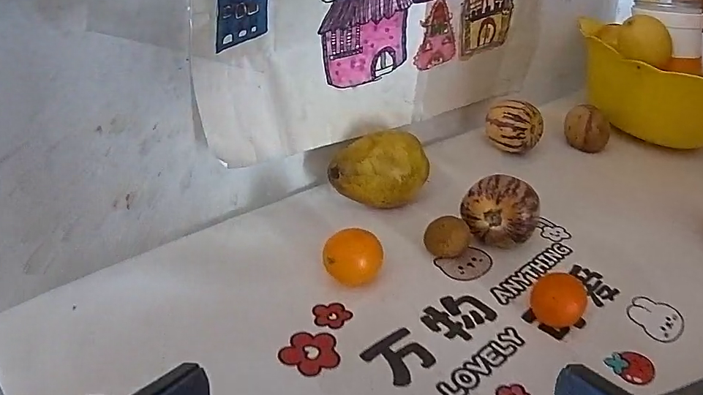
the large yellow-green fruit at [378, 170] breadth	7.0cm
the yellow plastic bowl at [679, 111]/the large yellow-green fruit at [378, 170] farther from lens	The yellow plastic bowl
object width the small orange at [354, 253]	3.5cm
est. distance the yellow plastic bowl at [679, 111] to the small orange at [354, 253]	38.4cm
